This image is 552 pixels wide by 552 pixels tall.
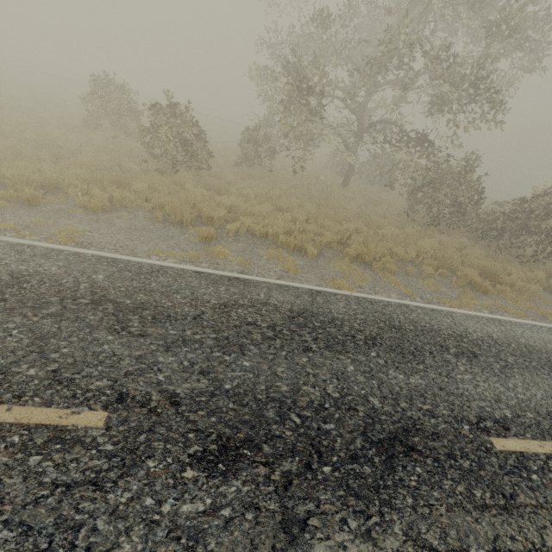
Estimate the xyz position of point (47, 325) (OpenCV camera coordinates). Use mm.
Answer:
(-3267, 708, 3938)

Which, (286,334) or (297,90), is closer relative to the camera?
(286,334)

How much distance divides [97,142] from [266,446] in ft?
51.1

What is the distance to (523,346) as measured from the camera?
6.55 metres

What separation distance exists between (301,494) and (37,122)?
63.3 ft

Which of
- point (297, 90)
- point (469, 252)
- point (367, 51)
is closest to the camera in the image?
point (297, 90)

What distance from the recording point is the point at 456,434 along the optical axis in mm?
3963

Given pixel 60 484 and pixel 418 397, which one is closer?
pixel 60 484

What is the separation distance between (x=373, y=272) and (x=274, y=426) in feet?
21.0

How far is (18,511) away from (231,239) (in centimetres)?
681

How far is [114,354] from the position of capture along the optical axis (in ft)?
12.4

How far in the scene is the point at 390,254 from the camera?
34.3ft

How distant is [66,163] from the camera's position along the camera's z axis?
32.3 feet

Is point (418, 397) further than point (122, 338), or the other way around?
point (418, 397)

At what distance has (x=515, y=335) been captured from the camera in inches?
272

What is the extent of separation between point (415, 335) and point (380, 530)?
388 cm

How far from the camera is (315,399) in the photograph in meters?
3.91

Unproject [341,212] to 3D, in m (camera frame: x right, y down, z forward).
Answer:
(2.91, -2.83, 12.34)

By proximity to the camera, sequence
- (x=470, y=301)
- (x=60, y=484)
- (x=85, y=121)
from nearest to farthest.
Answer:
(x=60, y=484), (x=470, y=301), (x=85, y=121)

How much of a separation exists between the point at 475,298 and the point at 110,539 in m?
10.1

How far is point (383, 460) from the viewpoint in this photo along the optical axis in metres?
3.40
